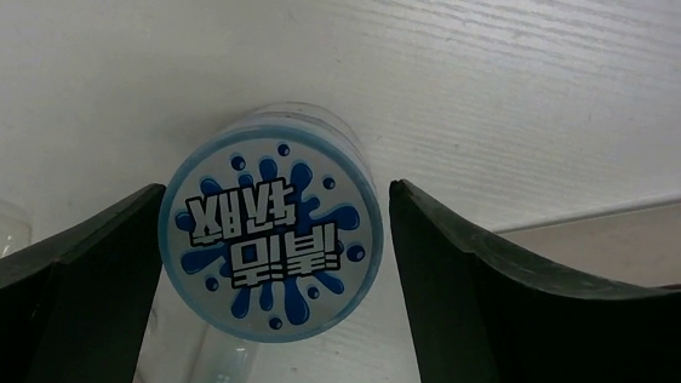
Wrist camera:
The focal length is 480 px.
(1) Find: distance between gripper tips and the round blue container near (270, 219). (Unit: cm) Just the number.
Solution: 1.6
